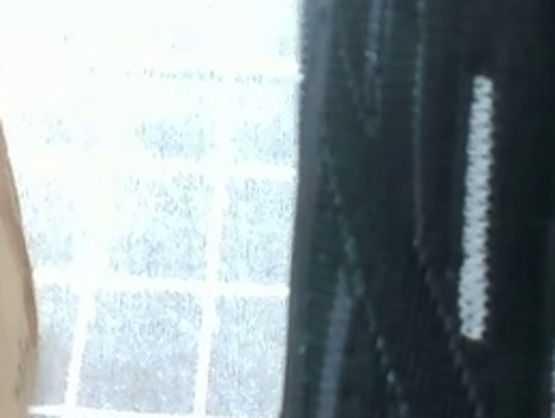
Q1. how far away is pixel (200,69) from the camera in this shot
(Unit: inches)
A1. 18.6 in

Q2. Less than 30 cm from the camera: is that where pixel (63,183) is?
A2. nope

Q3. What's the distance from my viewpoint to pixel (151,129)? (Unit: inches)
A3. 17.9 in

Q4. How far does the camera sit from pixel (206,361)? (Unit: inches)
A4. 15.8 in

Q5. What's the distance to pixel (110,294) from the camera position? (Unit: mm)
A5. 415 mm

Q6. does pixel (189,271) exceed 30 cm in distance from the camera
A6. yep

